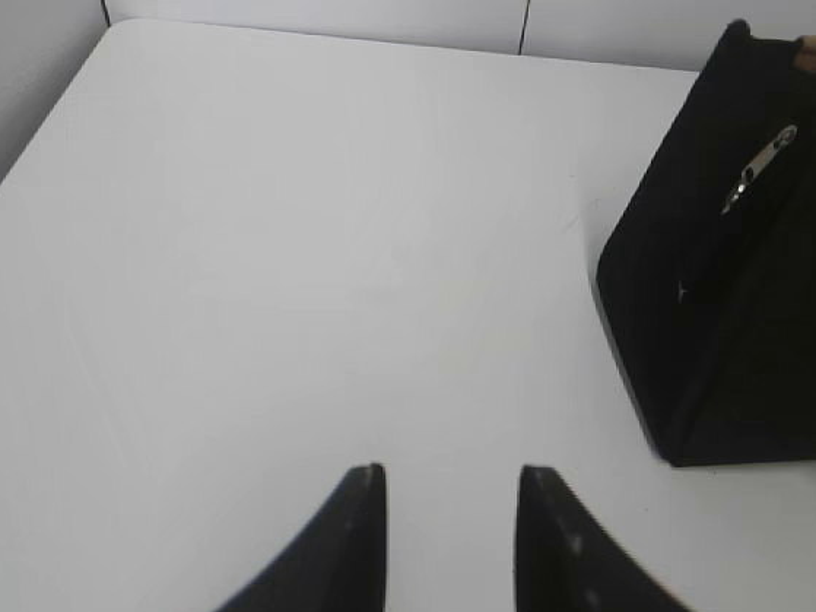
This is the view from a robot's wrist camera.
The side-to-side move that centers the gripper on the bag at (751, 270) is 133 millimeters to the right.
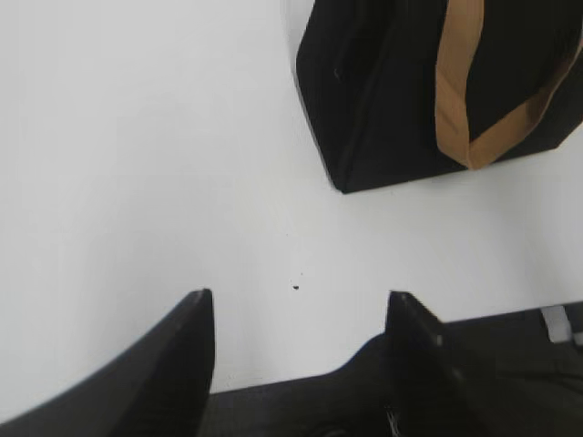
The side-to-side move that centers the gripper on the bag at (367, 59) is 45 millimeters to the right.
